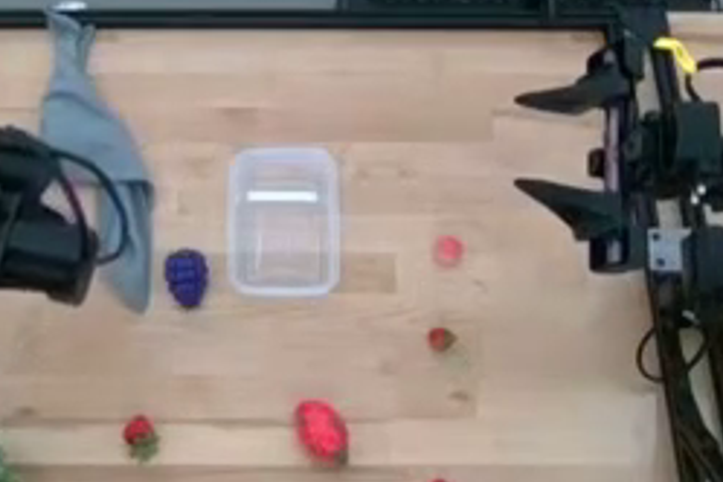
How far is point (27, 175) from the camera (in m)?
0.786
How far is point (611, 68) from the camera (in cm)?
70.4
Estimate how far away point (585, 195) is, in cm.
68.6
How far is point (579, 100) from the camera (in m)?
0.710
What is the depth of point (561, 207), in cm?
70.6
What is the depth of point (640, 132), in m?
0.707
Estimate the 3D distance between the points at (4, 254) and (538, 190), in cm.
40.0
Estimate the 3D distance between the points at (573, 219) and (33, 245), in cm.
41.2
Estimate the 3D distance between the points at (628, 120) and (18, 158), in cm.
49.5
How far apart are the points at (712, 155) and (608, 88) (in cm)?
9.3
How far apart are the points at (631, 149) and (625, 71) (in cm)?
6.0
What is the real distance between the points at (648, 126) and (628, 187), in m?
0.049
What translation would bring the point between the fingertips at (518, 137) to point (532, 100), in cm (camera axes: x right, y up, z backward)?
1.2, 2.9, -0.5
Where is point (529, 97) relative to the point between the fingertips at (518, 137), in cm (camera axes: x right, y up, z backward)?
1.0, 3.1, -0.4
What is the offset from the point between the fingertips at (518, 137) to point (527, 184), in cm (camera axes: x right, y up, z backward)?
0.3, -3.5, 1.4
